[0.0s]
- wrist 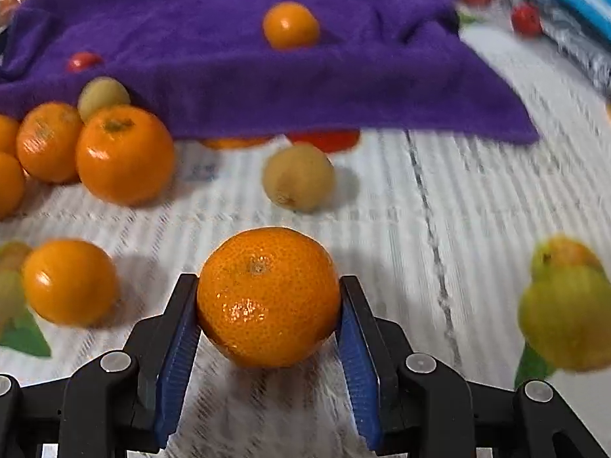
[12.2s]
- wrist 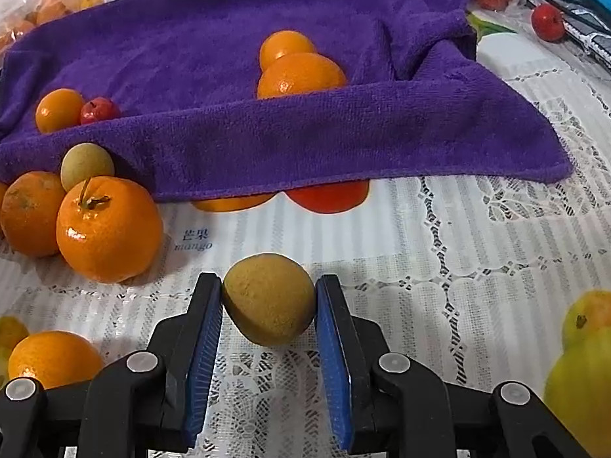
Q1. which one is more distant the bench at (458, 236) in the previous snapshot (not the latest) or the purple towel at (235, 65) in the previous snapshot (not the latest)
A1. Of the bench at (458, 236) in the previous snapshot (not the latest) and the purple towel at (235, 65) in the previous snapshot (not the latest), the camera is farther from the purple towel.

